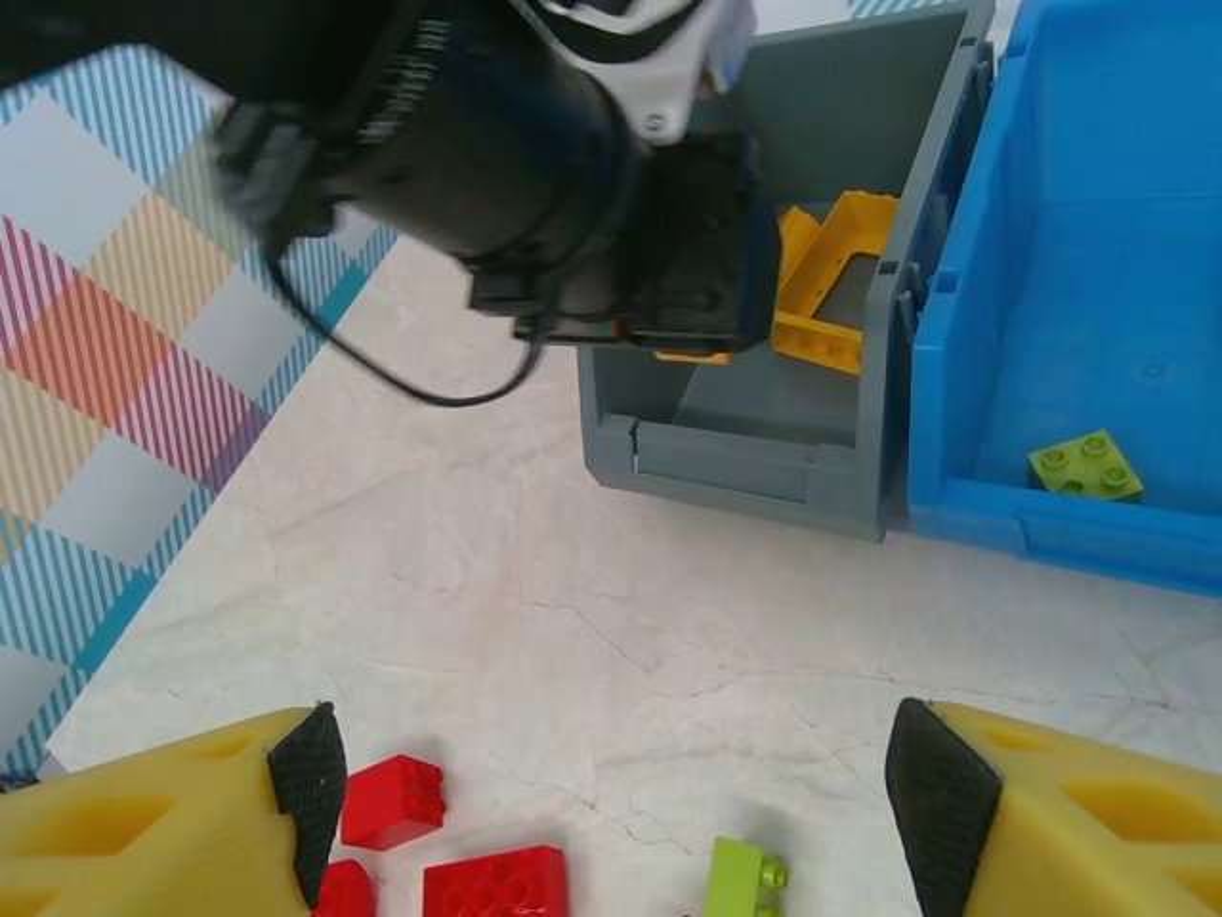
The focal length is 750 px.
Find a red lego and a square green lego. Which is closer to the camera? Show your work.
Red lego: pixel (392, 803), depth ≈ 35.8 cm
Square green lego: pixel (1089, 467), depth ≈ 31.0 cm
Compare the depths: 31.0 < 35.8
Closer to the camera: square green lego
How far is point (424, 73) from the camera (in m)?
0.132
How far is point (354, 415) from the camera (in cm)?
58.9
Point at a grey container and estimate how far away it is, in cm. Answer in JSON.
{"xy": [867, 104], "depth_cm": 41.0}
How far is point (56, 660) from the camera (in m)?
0.593
